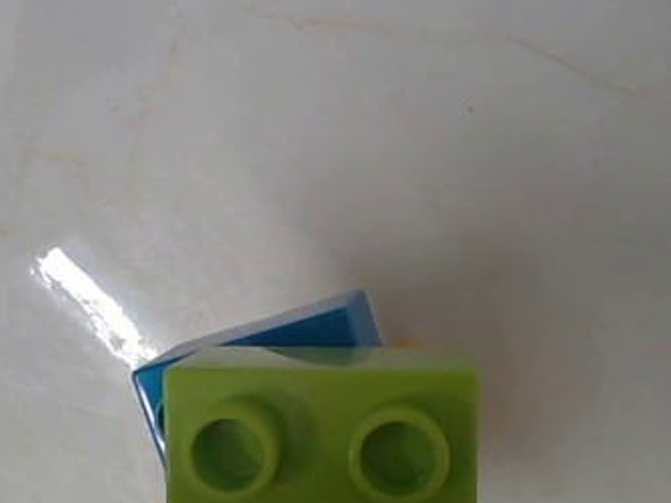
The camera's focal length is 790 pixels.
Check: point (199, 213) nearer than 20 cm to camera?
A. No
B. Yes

B.

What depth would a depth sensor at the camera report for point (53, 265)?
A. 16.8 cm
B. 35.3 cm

A.

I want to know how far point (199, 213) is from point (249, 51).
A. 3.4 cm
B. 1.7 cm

A.

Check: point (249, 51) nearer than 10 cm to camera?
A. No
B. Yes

A.

